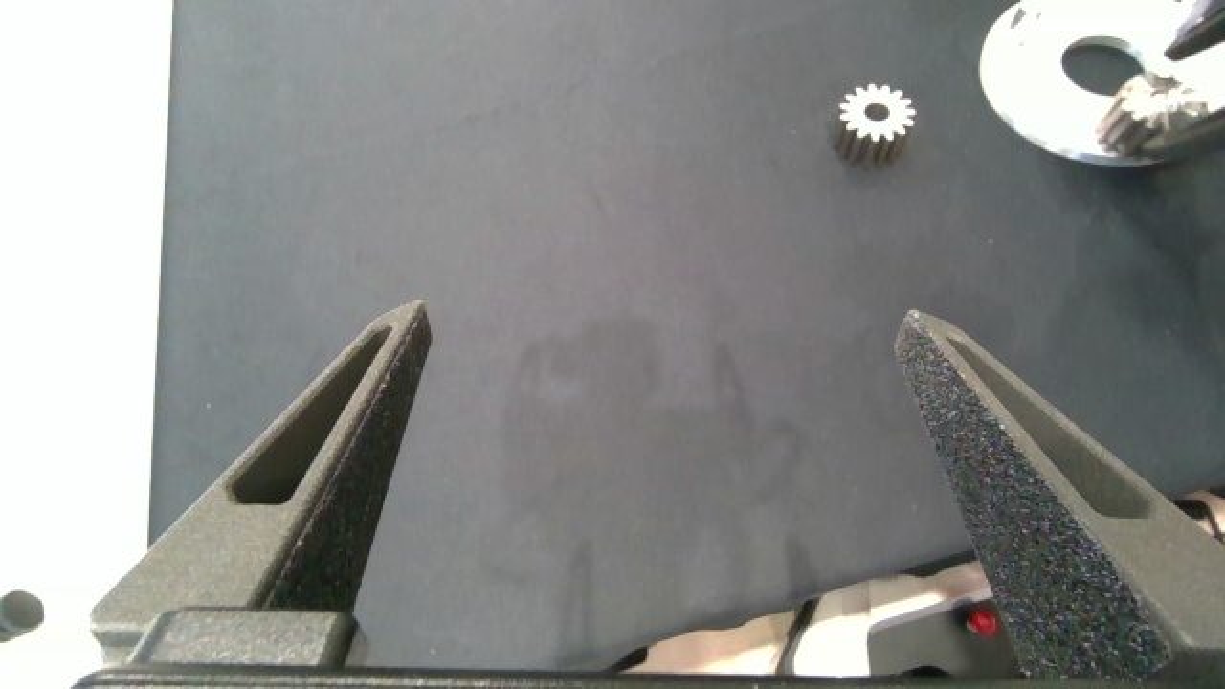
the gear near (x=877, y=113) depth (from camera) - 37 centimetres
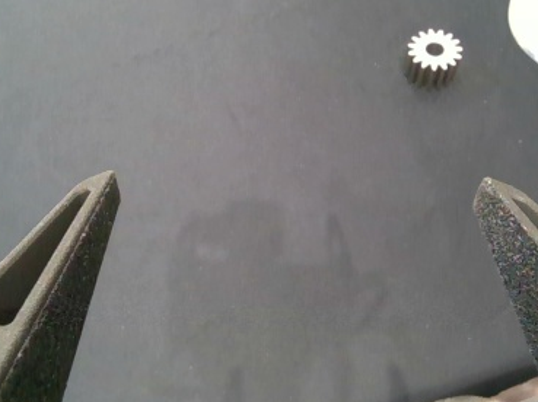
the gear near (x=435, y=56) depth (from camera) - 39 centimetres
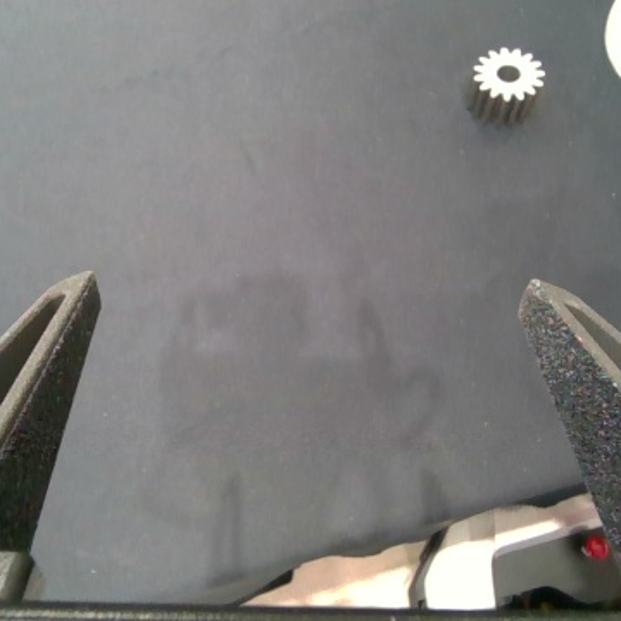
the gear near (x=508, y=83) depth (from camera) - 35 centimetres
